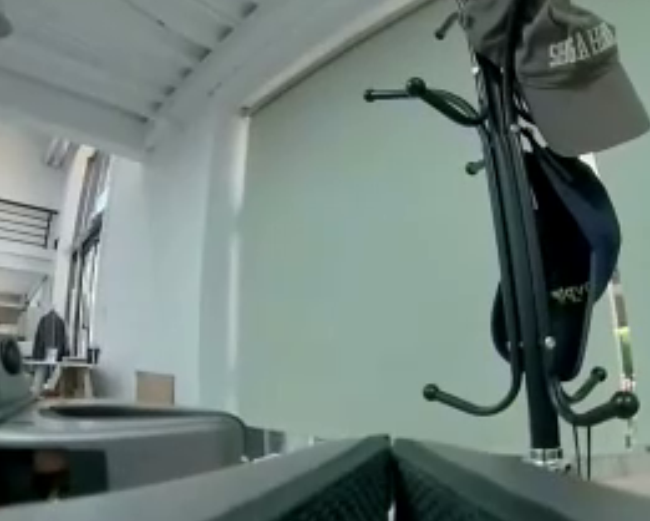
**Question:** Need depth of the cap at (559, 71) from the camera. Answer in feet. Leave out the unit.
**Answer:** 1.0

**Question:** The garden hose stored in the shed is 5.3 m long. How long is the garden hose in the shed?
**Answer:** The garden hose in the shed is 5.3 m long.

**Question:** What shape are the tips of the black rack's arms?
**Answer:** Round, like balls

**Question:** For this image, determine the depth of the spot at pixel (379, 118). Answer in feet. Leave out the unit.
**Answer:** 5.0

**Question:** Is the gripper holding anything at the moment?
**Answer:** No, nothing

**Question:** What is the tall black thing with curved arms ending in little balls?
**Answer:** A coat rack

